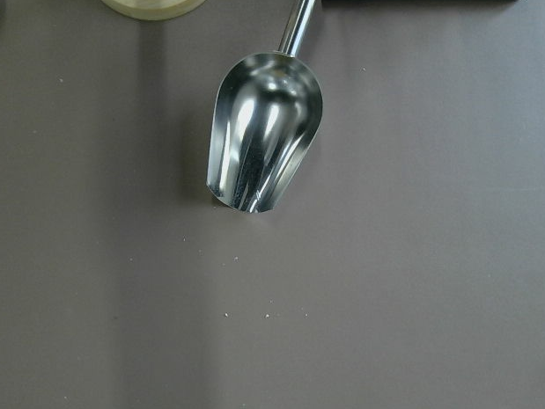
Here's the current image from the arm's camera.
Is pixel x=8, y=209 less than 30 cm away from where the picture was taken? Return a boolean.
False
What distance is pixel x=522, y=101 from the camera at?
40.8 cm.
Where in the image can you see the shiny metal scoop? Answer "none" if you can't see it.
x=261, y=141
